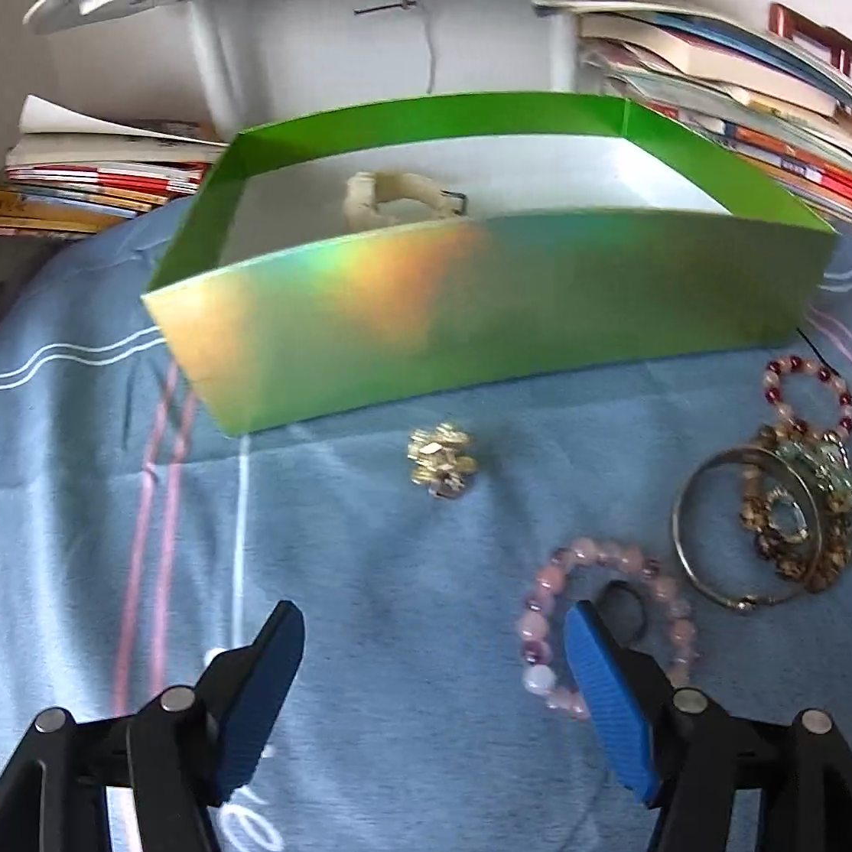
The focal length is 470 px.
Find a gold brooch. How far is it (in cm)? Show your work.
Location: (442, 467)
Endpoints: (433, 429), (450, 498)
Span in pixels = sqrt((450 - 433)^2 + (498 - 429)^2) = 71 px
Real span ≈ 2.4 cm
Depth = focal length * real span / span in pixels = 470 * 2.4 / 71 = 15.9 cm
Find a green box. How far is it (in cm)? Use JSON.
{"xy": [345, 323], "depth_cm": 14.1}
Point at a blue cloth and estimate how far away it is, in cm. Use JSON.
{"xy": [73, 536], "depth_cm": 15.6}
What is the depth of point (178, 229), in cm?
13.7
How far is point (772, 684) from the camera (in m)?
0.111
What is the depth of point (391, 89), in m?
0.388
